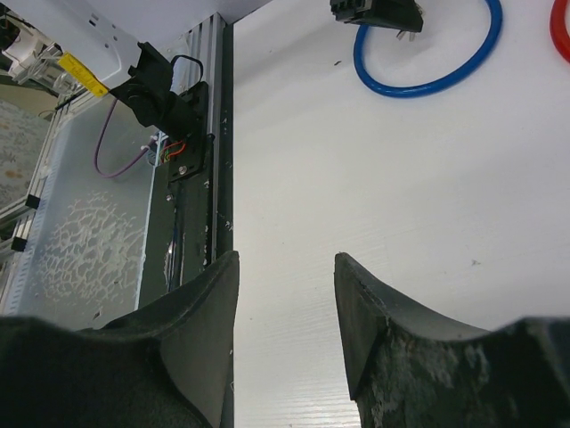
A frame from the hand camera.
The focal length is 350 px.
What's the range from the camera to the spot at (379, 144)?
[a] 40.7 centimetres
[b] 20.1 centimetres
a
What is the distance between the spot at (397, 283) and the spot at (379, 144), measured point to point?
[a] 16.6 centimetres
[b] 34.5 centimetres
a
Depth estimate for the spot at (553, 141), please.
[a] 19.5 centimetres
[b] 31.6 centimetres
b
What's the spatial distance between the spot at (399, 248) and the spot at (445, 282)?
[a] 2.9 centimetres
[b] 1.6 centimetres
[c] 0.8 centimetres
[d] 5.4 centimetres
d
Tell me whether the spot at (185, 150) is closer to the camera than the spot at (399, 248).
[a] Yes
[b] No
b
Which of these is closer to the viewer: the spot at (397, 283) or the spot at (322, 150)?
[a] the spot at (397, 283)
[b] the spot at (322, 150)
a
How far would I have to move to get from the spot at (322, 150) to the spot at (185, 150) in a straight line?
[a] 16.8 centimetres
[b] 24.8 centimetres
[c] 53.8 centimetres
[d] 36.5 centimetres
b
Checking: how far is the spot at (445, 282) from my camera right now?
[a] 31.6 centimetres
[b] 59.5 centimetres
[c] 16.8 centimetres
a
